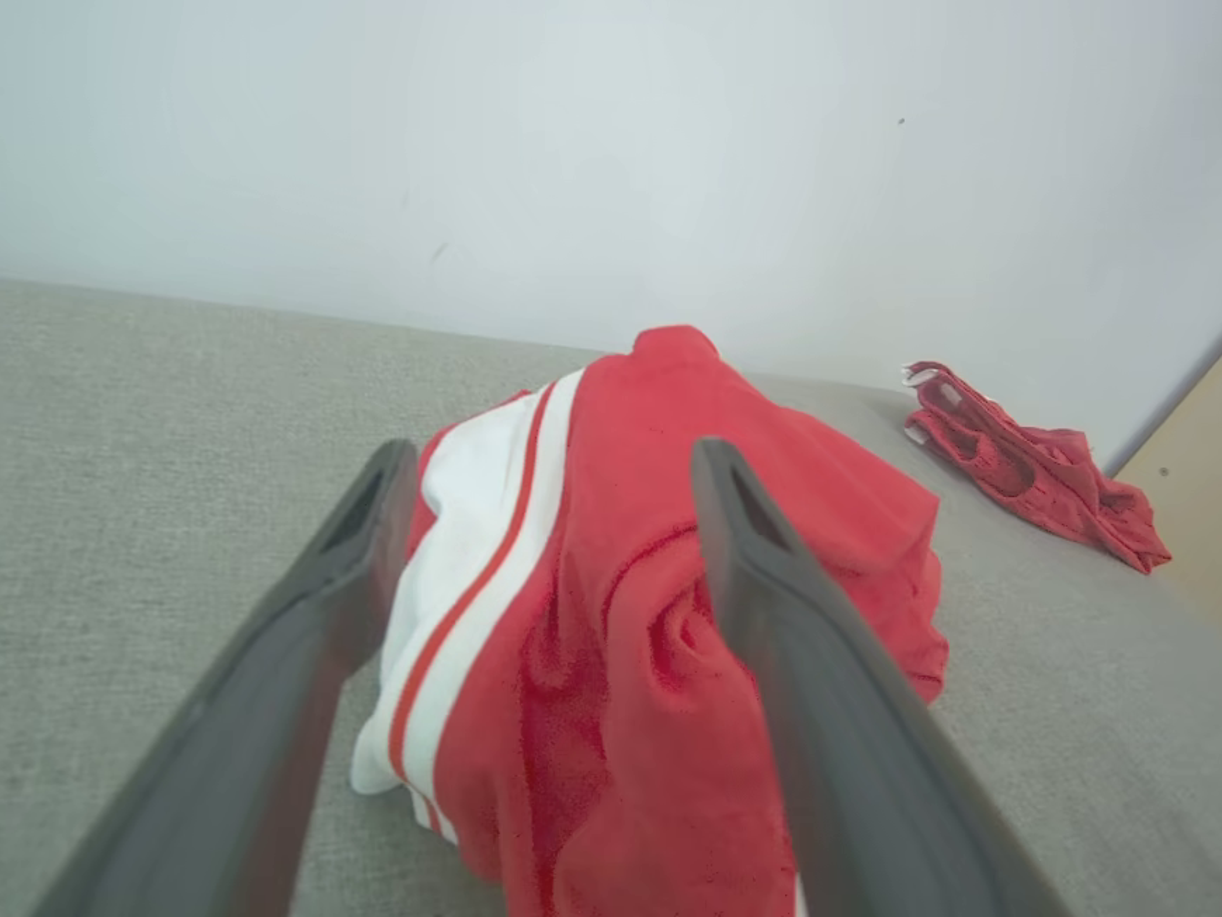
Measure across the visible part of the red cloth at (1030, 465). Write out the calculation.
Real size: about 17.6 cm
Edges: (919, 411), (1152, 525)
Size in the image = sqrt((1152 - 919)^2 + (525 - 411)^2) = 259 px
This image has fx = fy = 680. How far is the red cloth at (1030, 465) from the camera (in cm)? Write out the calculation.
Distance = focal length * real size / size in the image = 680 * 17.6 / 259 = 46.2 cm
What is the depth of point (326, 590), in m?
0.077
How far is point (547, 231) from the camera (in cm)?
55.1
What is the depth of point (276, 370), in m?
0.311
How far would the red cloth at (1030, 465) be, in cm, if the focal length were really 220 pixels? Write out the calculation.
Distance = focal length * real size / size in the image = 220 * 17.6 / 259 = 14.9 cm
